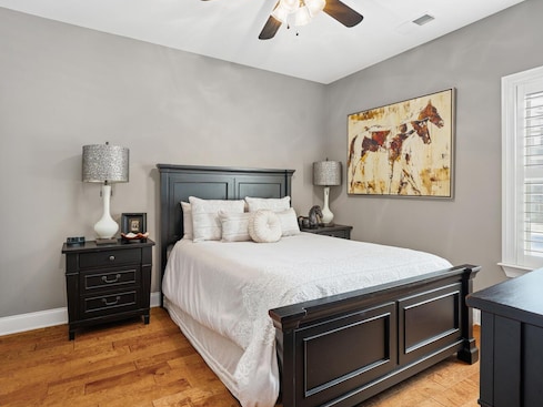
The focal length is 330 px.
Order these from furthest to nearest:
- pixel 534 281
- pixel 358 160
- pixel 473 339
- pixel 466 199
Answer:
pixel 358 160, pixel 466 199, pixel 473 339, pixel 534 281

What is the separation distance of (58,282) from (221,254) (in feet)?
5.50

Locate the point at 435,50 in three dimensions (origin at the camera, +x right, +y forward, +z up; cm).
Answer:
(166, 339, 156)

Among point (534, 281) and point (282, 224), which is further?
point (282, 224)

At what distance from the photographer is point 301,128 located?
460 centimetres

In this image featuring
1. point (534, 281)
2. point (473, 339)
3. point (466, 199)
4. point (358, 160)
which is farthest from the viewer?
point (358, 160)

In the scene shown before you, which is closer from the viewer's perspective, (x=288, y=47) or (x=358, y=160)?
(x=288, y=47)

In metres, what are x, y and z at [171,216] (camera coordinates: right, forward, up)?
(-1.05, 3.44, -0.14)

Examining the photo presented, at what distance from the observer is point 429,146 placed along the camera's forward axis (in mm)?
3490

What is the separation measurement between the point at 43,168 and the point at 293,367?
2.75 m

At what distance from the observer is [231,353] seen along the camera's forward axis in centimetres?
204

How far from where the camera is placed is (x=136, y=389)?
206cm

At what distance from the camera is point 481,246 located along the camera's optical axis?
3.13 meters

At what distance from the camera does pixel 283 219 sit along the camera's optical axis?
354 cm

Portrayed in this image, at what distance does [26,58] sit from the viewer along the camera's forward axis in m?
2.80

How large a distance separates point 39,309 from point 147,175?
5.07 feet

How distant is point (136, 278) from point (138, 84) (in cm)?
195

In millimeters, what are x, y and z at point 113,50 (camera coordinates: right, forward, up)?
(-1572, 3184, 1524)

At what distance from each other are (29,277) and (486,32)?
4607 millimetres

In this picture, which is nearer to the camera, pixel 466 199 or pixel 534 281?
pixel 534 281

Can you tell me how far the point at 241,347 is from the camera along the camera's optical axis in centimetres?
189

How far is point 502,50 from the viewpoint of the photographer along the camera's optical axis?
2.91m

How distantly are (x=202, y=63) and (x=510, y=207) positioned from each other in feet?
10.9
